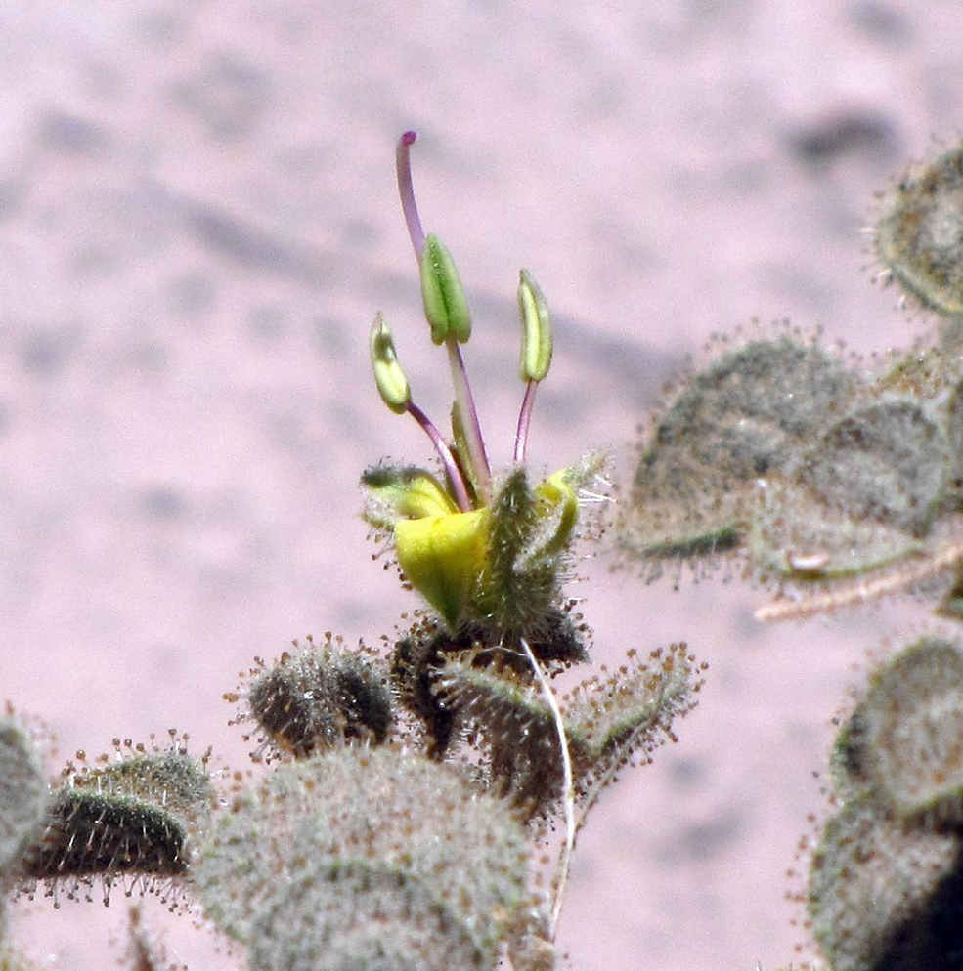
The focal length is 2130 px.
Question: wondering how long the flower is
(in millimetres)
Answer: 18 millimeters

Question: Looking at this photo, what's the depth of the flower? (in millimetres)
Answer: 79 millimeters

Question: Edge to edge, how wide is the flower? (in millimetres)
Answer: 8 millimeters

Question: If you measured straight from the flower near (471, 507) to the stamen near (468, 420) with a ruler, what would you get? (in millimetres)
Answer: 3 millimeters

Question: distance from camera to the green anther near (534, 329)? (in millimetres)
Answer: 80 millimeters

